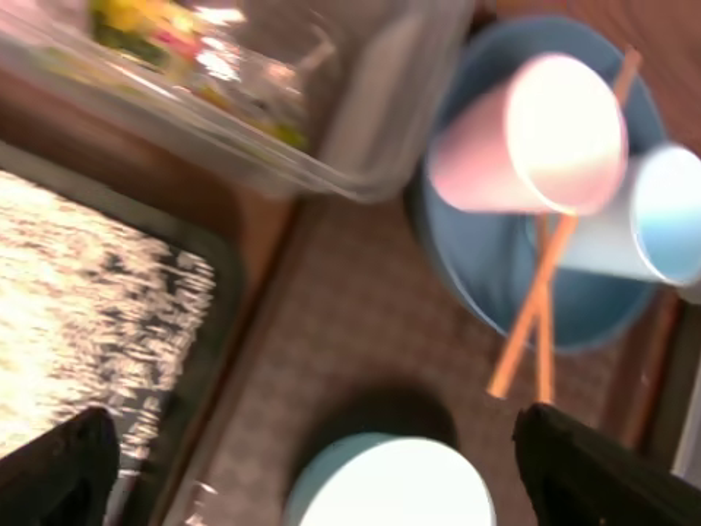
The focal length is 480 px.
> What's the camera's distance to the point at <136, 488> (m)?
0.229 m.
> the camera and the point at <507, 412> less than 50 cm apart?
Yes.
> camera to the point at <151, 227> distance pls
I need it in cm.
23.4 cm.
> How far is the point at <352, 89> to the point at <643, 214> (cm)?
19.7 cm.
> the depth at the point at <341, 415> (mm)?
280 mm.
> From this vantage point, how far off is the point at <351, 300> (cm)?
28.4 cm.
